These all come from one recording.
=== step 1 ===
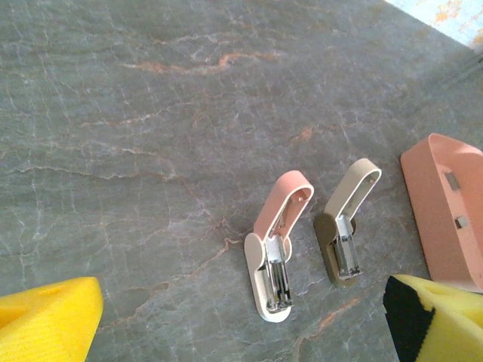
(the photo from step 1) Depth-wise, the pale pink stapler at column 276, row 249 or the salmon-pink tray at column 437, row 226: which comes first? Closer: the pale pink stapler
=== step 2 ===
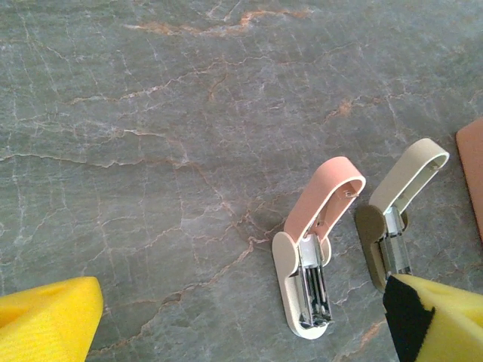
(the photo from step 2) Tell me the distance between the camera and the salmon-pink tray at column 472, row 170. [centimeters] Estimated at 29.4 centimetres.
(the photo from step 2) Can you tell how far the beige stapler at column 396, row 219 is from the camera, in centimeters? 21.2 centimetres.
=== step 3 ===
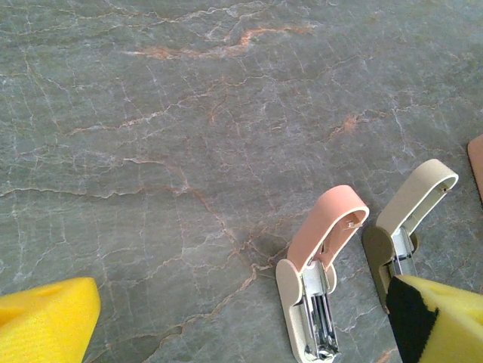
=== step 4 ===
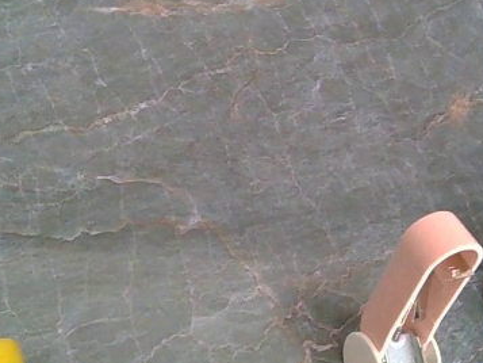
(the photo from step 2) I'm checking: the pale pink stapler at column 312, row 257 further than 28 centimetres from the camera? No.
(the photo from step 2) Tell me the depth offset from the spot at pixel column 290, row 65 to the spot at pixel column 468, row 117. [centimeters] The spot at pixel column 468, row 117 is farther by 9.0 centimetres.
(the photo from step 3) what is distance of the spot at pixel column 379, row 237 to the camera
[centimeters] It's roughly 20.6 centimetres from the lens.
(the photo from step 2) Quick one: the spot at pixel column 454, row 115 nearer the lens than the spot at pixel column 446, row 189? No.
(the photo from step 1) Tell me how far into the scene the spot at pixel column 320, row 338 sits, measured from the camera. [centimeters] Around 23.4 centimetres.
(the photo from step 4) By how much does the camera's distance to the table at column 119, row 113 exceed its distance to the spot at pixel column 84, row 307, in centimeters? I'd say 3.0 centimetres.
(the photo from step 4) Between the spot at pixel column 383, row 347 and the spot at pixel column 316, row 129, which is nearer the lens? The spot at pixel column 383, row 347 is the nearer one.
